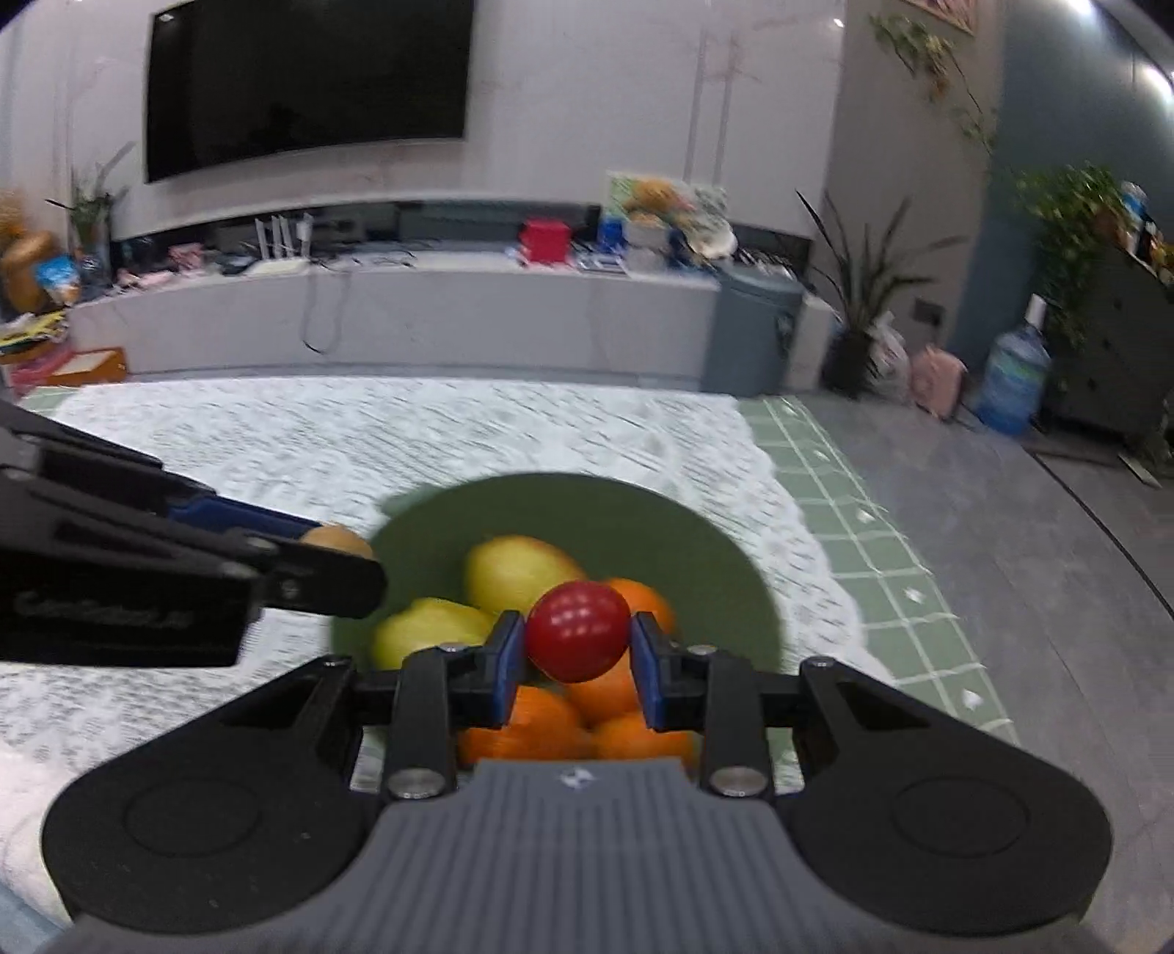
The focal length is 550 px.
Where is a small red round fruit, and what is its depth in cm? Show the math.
Location: (577, 630)
Edges: (577, 581), (577, 682)
Size in the image = 682 - 581 = 101 px
Actual size ≈ 2.7 cm
Distance from the camera = focal length × actual size / size in the image = 550 × 2.7 / 101 = 14.7 cm
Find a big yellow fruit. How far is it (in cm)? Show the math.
Location: (507, 571)
Edges: (470, 599), (555, 547)
Size in the image = √((555 - 470)² + (599 - 547)²) = 100 px
Actual size ≈ 5.2 cm
Distance from the camera = focal length × actual size / size in the image = 550 × 5.2 / 100 = 28.6 cm
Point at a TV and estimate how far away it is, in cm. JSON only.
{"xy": [242, 78], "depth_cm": 113.6}
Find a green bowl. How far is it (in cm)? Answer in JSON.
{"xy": [617, 528], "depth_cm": 30.9}
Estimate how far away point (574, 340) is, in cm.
161.5
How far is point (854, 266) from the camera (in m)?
1.667
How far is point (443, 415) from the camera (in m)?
0.526
